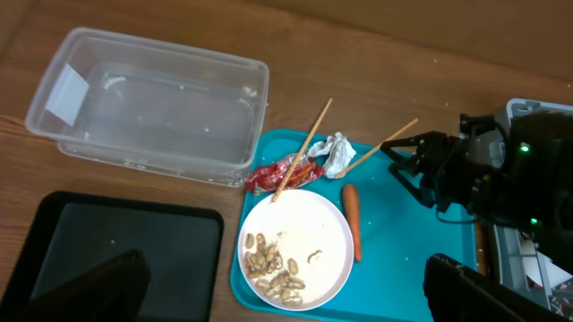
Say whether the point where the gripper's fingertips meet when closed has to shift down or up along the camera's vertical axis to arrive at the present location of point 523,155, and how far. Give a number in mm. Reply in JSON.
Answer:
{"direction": "up", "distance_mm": 40}

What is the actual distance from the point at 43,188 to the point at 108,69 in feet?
0.755

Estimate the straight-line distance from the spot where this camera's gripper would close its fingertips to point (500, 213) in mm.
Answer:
332

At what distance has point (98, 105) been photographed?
1.688 feet

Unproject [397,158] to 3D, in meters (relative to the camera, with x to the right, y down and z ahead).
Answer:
(0.151, -0.004, 0.400)

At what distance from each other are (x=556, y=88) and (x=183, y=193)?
0.862 m

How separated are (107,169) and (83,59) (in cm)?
18.5

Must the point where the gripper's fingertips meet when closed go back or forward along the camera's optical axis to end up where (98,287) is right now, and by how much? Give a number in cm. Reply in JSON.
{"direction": "back", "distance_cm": 2.4}

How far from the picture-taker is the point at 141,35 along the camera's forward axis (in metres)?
0.579

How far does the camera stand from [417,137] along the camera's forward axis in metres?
0.396

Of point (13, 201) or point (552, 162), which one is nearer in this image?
point (552, 162)

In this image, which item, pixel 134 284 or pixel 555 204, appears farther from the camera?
pixel 555 204

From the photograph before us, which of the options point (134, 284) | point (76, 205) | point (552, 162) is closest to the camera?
point (134, 284)

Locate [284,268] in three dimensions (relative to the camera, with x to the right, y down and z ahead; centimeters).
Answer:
(-0.5, 16.8, 45.7)

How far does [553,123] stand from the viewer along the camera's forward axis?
0.908 ft

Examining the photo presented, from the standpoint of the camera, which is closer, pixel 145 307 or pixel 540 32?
pixel 145 307

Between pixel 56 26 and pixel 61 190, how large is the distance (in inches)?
13.83

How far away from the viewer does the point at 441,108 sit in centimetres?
61.6

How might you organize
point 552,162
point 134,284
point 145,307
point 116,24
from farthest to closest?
point 116,24 → point 145,307 → point 552,162 → point 134,284

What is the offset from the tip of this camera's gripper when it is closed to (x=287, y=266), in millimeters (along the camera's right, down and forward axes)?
(2, 132, 363)

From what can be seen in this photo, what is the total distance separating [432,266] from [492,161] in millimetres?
549

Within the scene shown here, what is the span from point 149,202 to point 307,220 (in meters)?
0.254

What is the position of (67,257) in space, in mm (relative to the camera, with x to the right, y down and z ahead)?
(-331, 144, 433)

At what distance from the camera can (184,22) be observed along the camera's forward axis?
602 mm

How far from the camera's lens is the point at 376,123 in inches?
22.91

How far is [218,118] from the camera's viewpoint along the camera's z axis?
0.537 meters

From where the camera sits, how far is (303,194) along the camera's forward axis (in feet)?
1.611
